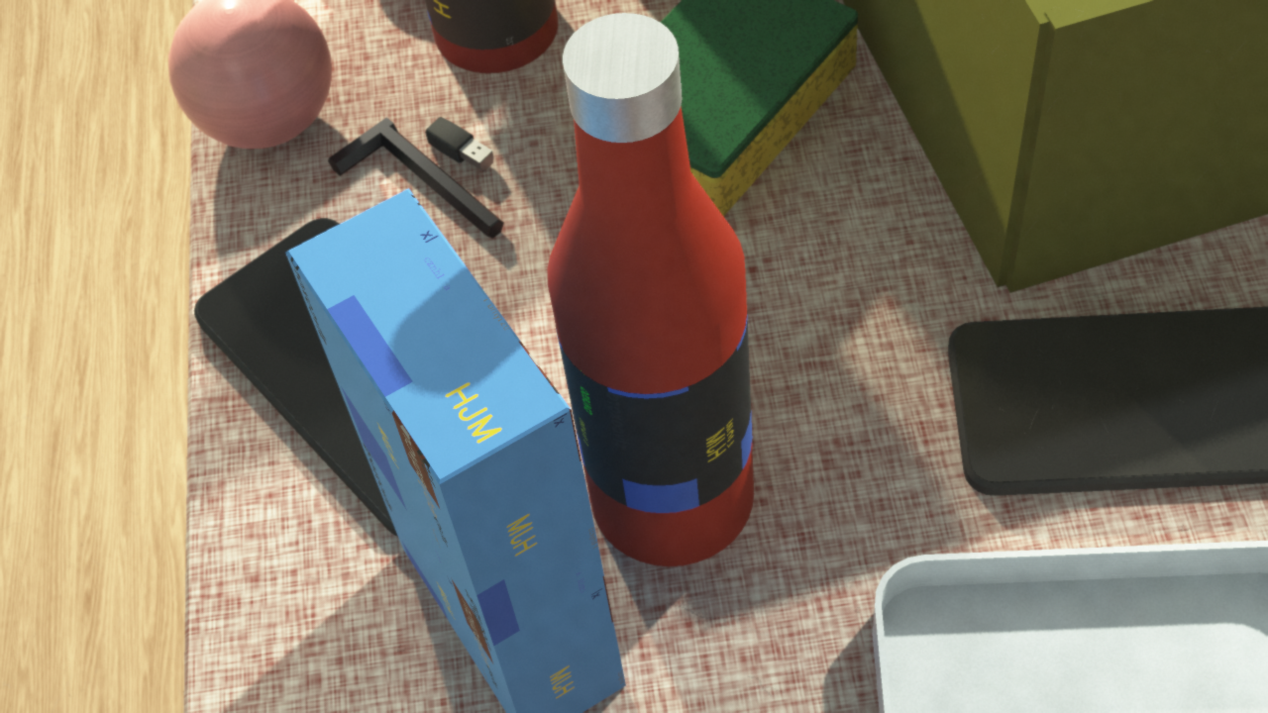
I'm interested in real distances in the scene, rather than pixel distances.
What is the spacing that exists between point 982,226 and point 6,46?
1642mm

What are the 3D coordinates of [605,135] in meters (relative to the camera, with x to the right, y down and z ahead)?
(-0.007, -0.058, 0.461)

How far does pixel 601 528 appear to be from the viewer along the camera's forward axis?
63.7 cm

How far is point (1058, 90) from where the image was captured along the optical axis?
0.592 metres

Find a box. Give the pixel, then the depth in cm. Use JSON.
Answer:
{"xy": [467, 455], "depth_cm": 45.2}

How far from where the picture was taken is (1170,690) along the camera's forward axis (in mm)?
589

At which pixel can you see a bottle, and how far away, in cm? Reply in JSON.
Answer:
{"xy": [650, 308], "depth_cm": 50.8}

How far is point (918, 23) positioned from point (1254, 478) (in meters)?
0.213

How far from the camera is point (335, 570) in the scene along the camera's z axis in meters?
0.641

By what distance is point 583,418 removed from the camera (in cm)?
57.0

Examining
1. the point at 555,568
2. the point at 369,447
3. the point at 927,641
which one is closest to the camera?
the point at 555,568

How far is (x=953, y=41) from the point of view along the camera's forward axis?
654 millimetres

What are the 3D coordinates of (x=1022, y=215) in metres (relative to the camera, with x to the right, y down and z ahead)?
(0.142, -0.052, 0.647)

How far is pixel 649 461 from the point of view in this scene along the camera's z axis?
22.46 inches

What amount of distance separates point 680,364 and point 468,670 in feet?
0.514

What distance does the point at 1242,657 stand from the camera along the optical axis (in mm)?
594

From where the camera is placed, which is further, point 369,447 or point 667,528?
point 667,528

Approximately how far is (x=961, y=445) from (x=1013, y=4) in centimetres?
16.0

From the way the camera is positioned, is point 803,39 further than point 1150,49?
Yes
